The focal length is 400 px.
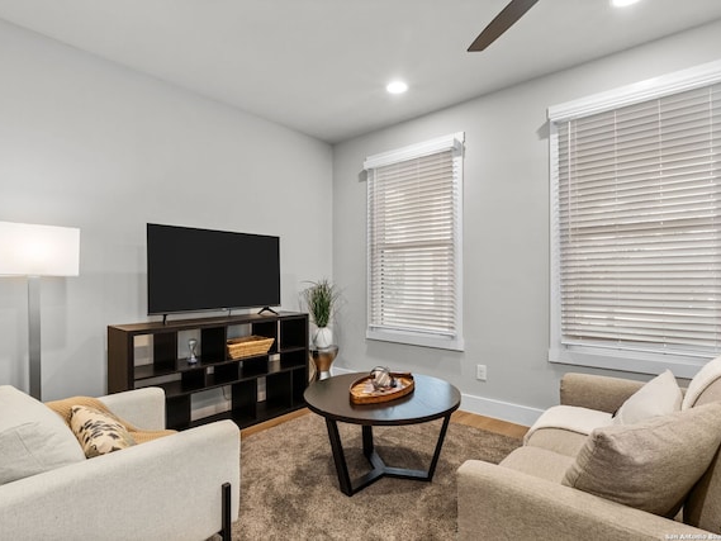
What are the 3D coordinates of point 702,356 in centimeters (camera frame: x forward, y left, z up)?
(238, -207, -52)

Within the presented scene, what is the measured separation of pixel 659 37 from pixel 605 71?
1.09 ft

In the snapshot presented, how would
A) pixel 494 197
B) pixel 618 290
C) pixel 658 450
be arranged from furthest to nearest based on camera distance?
pixel 494 197, pixel 618 290, pixel 658 450

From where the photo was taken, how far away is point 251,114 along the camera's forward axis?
148 inches

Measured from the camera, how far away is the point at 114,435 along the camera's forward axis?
146 centimetres

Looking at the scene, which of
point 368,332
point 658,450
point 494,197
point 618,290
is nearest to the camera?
point 658,450

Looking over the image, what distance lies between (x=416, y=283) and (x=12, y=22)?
11.1ft

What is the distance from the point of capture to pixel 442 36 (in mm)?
2570

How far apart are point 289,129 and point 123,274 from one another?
83.7 inches

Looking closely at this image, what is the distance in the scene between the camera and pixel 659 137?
254 cm

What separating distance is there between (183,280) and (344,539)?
209cm

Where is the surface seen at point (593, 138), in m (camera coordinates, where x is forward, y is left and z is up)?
(2.81, -1.65, 0.93)

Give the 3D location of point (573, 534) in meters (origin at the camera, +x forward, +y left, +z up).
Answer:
(1.04, -0.56, -0.69)

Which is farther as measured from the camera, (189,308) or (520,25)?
(189,308)

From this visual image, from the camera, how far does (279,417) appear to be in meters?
3.39

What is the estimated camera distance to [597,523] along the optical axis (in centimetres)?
101

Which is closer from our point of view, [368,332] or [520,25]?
[520,25]

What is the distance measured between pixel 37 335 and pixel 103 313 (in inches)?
21.5

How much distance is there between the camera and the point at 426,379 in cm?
257

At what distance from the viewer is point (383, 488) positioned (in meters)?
2.15

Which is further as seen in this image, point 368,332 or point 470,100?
point 368,332

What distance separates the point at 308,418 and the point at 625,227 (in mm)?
2745

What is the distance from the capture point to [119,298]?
294 centimetres
